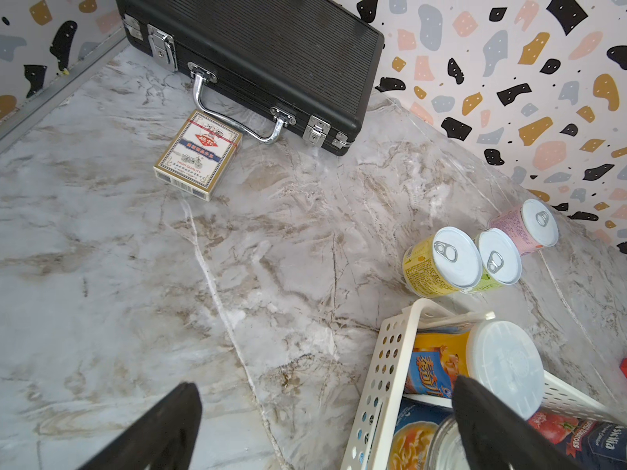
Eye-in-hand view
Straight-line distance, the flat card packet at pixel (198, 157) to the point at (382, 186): 0.250 m.
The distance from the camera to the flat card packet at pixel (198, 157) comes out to 0.301 m.
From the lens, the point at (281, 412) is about 0.255 m away.
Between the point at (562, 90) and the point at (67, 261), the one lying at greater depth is the point at (562, 90).
